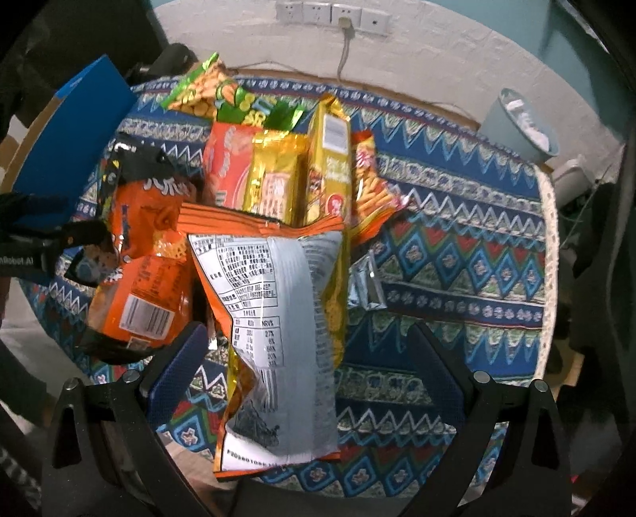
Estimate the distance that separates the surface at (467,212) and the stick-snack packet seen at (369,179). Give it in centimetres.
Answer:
11.8 centimetres.
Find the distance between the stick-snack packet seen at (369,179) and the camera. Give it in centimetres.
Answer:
18.1 centimetres.
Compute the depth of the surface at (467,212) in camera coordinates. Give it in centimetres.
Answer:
20.9 centimetres.
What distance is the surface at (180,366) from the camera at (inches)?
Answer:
3.1 inches.
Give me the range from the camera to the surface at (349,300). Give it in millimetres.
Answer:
191 millimetres.
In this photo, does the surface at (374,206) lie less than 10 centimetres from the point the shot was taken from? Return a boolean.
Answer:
False
